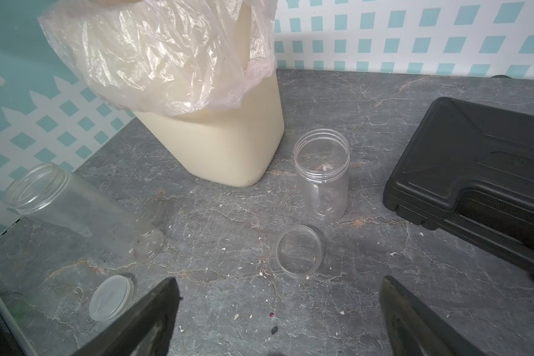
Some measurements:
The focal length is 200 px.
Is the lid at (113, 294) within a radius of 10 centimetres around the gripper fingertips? Nope
